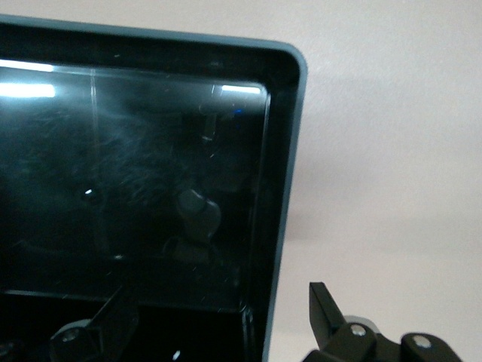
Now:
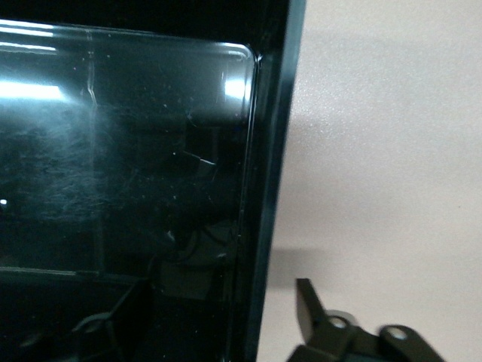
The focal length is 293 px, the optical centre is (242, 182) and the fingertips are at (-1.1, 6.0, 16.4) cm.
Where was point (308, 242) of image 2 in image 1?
[307, 208]
